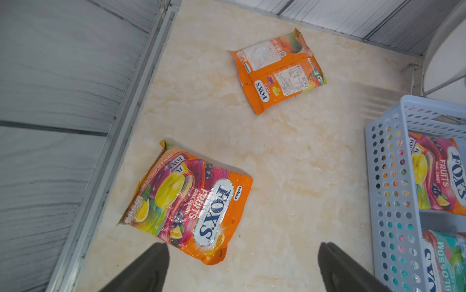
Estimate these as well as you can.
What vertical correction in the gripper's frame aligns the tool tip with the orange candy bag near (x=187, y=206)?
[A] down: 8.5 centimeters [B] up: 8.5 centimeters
A

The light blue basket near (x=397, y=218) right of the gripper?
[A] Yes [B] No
A

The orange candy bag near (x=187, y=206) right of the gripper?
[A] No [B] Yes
A

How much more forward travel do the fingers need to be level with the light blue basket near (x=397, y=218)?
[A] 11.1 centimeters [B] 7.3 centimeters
A

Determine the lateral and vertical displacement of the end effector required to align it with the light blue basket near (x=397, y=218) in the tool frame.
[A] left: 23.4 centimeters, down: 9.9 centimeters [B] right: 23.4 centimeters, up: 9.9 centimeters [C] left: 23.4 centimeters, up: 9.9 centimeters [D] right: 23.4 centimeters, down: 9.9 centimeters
D

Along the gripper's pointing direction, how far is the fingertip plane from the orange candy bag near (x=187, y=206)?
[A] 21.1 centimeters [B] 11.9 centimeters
B

